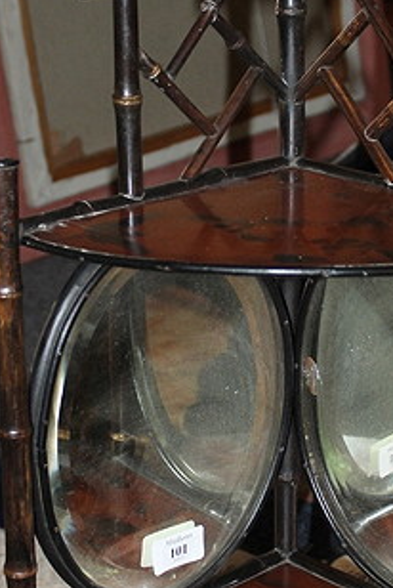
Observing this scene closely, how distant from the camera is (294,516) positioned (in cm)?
126

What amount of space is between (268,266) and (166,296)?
0.21 meters

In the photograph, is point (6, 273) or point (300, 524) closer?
point (6, 273)

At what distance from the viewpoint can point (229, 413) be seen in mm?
1176

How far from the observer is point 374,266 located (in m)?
0.92

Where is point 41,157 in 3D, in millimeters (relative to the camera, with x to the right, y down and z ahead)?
(-273, -240, 2719)

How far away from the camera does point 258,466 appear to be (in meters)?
1.20

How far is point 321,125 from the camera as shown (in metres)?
3.19

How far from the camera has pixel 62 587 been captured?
5.31 ft

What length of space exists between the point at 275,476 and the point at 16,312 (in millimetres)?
343

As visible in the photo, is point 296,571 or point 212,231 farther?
point 296,571

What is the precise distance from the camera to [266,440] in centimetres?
119

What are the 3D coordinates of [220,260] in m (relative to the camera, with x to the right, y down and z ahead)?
(0.01, -0.02, 0.94)

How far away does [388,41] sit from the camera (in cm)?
104

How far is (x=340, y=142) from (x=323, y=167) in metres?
2.09

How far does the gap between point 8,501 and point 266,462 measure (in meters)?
0.23

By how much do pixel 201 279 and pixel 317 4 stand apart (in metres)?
1.97

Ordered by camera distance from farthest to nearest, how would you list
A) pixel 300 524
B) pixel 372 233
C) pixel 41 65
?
pixel 41 65
pixel 300 524
pixel 372 233

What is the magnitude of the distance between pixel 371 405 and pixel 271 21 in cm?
187

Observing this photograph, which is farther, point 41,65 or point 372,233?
point 41,65

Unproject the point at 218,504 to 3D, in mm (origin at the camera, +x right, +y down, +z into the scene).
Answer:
(17, 164, 1190)

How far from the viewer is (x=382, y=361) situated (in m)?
1.16

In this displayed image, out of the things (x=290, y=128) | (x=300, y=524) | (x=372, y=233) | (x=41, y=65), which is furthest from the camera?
(x=41, y=65)
